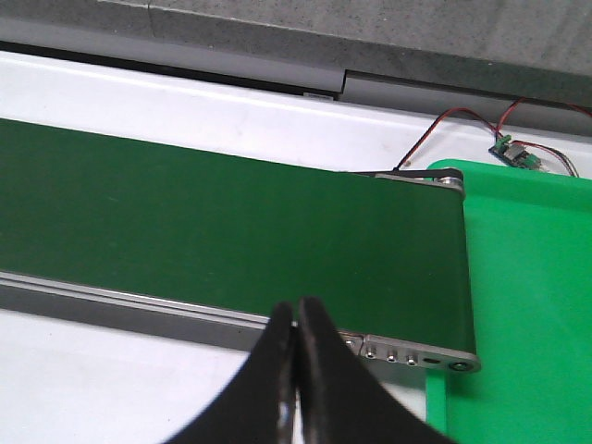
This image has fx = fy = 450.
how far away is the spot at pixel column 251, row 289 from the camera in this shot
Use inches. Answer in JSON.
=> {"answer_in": 13.0}
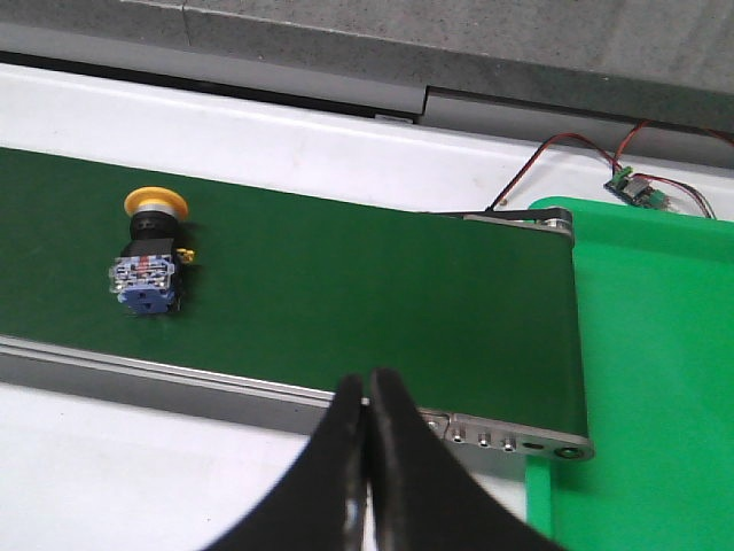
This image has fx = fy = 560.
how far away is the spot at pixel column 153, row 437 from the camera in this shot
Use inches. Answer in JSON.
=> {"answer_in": 14.3}
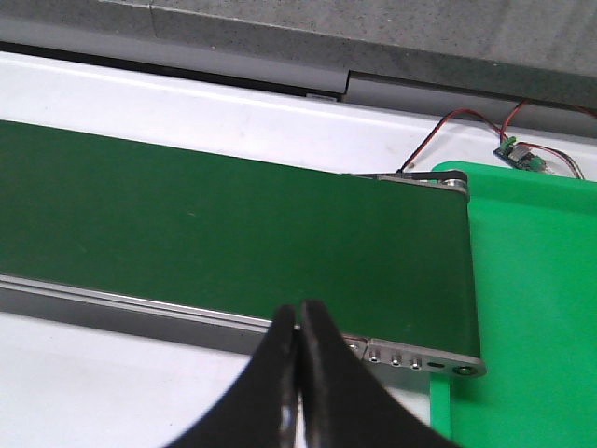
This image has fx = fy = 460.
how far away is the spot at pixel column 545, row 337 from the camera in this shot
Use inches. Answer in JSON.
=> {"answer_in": 15.4}
